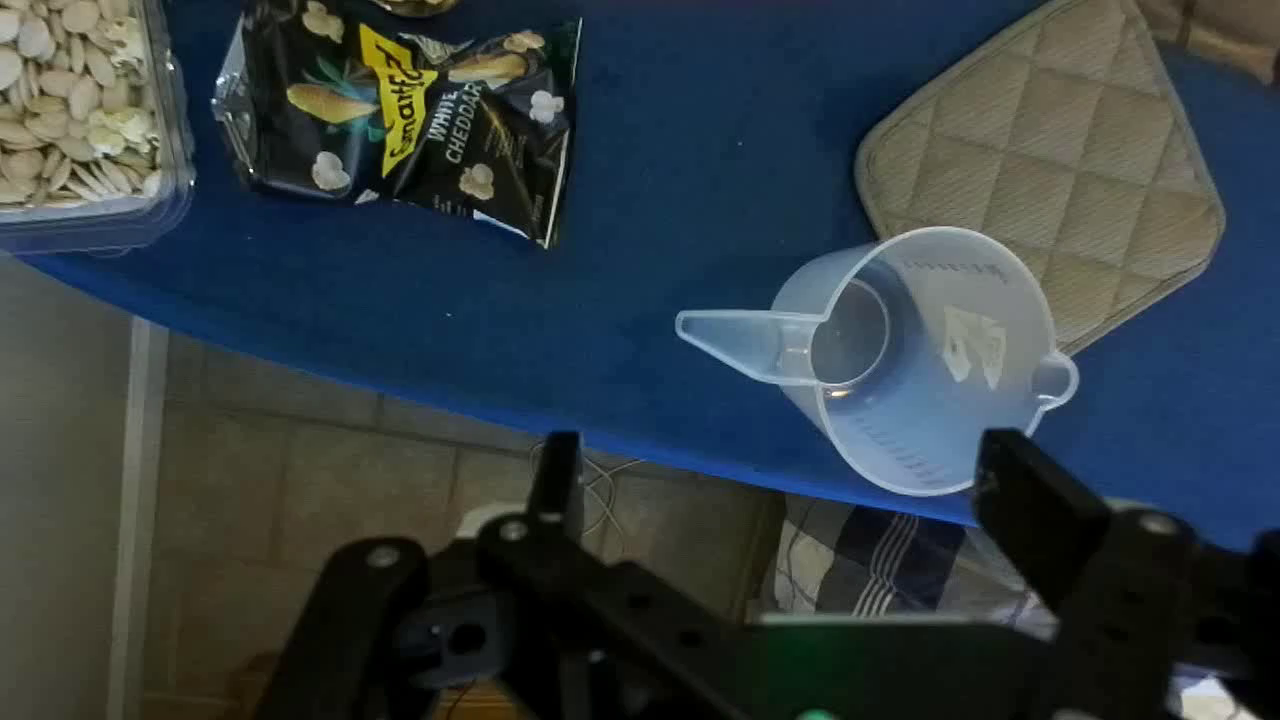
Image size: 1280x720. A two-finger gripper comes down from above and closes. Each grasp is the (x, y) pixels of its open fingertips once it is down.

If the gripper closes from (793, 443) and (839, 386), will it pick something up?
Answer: Yes

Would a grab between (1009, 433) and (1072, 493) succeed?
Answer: No

